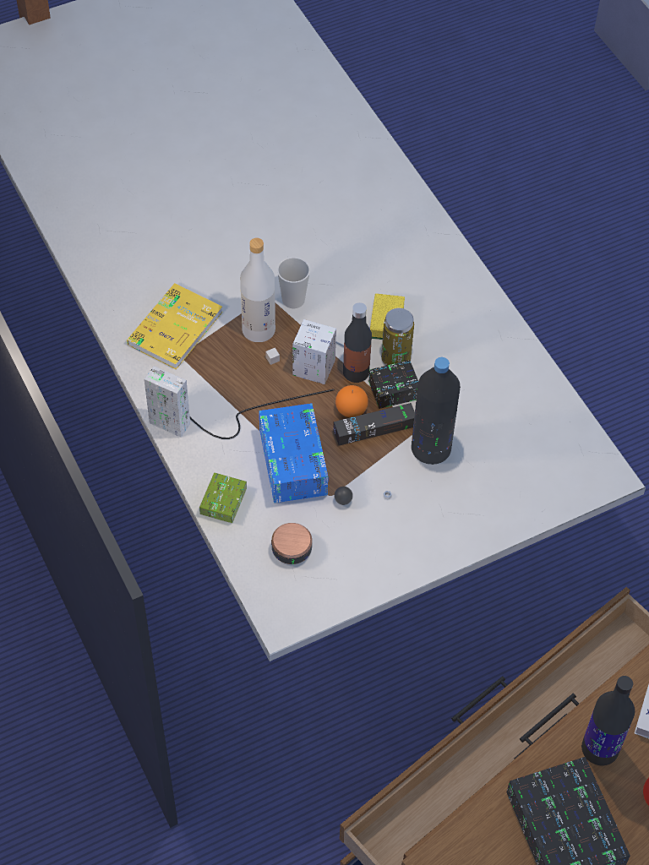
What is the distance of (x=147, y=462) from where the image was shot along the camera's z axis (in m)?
4.340

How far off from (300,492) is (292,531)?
0.336 ft

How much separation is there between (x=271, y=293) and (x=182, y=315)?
0.249m

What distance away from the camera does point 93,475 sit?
4.315 metres

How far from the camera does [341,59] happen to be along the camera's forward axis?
204.45 inches

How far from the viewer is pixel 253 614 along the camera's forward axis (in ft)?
11.148

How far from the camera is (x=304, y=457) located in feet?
11.563

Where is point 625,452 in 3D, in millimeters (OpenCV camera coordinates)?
(794, 52, 4383)

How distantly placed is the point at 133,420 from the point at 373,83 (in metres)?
1.433

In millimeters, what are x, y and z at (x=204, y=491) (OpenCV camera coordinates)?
(-258, 126, 3563)

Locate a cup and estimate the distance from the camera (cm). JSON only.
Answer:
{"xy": [293, 281], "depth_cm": 375.1}

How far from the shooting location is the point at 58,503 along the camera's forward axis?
3373mm

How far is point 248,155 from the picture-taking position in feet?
13.500

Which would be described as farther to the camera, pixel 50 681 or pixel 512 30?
pixel 512 30

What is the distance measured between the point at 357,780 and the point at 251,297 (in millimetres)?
1147

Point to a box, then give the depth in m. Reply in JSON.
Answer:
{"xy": [313, 351], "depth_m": 3.638}

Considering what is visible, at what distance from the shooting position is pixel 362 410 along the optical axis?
3.641 m

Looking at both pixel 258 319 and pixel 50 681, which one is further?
pixel 50 681

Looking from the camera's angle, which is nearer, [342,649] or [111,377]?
[342,649]
